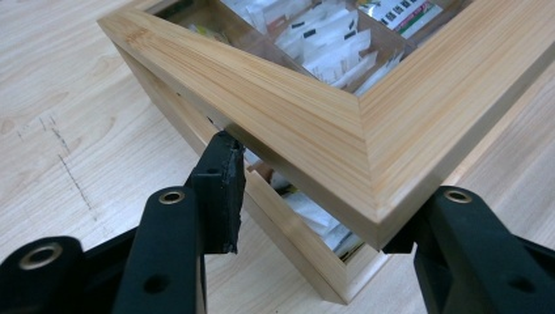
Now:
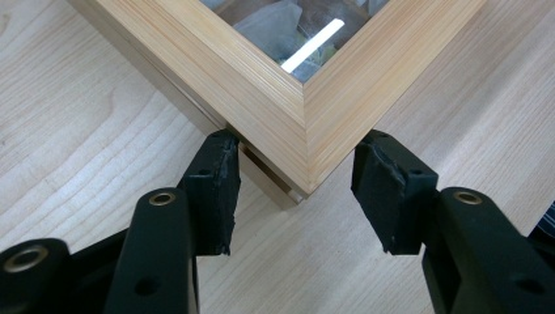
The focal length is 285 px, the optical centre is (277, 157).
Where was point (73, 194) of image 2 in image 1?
hidden
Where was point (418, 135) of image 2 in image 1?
hidden
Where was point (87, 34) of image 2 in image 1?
[169, 134]
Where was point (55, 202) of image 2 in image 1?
hidden
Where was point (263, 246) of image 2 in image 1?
out of view
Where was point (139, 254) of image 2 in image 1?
on the gripper
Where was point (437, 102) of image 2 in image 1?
hidden
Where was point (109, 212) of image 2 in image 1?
hidden
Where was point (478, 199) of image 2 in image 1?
on the gripper
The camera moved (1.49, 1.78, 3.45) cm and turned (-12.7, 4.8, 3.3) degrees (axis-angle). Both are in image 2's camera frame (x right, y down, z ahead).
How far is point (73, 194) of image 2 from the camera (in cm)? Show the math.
Same point in image 1: hidden, so can't triangulate
Depth by eye ≈ 17.3 cm
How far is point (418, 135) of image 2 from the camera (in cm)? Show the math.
Same point in image 1: hidden, so can't triangulate
Depth by eye ≈ 19.0 cm
